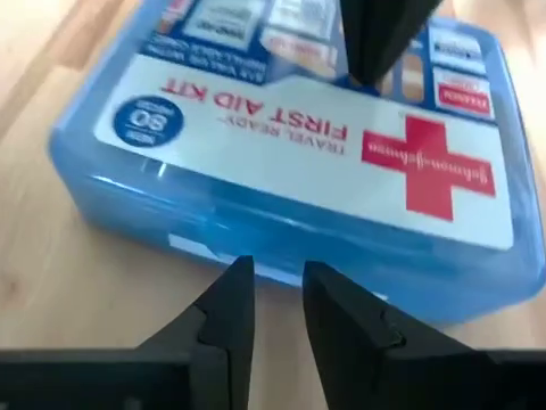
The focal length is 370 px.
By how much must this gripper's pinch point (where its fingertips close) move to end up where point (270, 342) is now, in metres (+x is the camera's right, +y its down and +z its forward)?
(-0.003, 0.025, 0.012)

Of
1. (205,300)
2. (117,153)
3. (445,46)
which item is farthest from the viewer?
(445,46)

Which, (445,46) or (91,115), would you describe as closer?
(91,115)

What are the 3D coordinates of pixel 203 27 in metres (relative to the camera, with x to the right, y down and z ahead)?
(-0.027, -0.066, 0.137)

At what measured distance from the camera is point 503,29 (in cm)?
27.1

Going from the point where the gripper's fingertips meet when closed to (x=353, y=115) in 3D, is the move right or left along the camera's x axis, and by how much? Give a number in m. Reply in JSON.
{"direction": "right", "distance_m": 0.025}

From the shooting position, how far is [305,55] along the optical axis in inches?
5.48

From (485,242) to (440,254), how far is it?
0.016 m

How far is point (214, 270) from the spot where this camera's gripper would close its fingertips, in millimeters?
32

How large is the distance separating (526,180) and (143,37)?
0.138m

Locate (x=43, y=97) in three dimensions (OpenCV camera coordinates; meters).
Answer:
(-0.103, -0.049, 0.158)

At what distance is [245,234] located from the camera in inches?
4.17

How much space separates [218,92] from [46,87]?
0.097 metres

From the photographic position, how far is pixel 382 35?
12.3cm

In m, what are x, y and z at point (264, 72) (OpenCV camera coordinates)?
(-0.003, -0.047, 0.130)

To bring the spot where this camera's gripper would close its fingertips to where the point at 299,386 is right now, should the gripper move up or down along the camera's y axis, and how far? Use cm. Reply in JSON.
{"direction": "down", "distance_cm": 3.7}

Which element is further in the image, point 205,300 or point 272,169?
point 272,169

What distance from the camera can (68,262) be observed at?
0.399ft

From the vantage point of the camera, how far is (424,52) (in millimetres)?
152

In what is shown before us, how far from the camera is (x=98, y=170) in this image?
0.100 metres

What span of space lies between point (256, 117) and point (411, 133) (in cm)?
5.2

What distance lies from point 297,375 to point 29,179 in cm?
12.2

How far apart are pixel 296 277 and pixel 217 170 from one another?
45 millimetres

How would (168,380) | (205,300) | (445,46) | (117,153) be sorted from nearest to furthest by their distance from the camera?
(168,380) < (205,300) < (117,153) < (445,46)

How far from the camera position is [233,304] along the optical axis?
0.241ft

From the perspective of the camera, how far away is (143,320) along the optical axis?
0.117 metres

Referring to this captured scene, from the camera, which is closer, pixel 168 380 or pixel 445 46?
pixel 168 380
